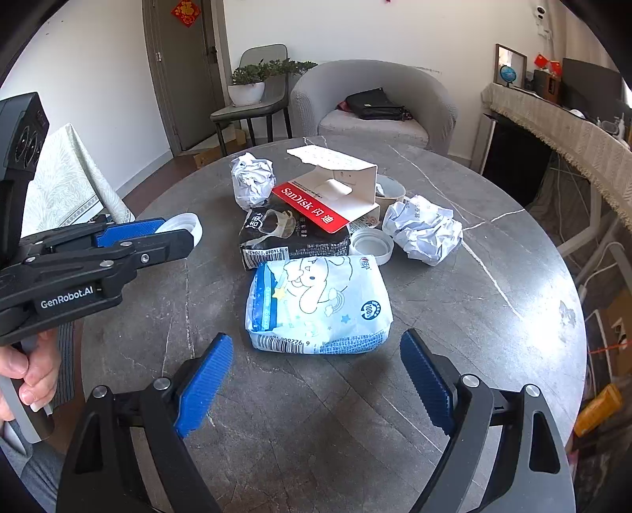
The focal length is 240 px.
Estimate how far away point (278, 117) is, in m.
1.50
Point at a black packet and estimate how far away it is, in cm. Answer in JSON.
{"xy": [275, 232], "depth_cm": 15.6}
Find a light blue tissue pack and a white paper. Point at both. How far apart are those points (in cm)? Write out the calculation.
Light blue tissue pack: pixel (315, 305), depth ≈ 13.0 cm
White paper: pixel (316, 155), depth ≈ 17.0 cm
Offset across the image ≈ 10.5 cm
Depth offset = 17.0 − 13.0 = 4.0 cm
Total distance = √(offset across the image² + depth offset²) = √(10.5² + 4.0²) = 11.2 cm
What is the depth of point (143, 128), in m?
1.49
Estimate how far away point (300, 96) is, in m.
0.80
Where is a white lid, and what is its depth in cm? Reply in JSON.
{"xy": [367, 241], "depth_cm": 17.7}
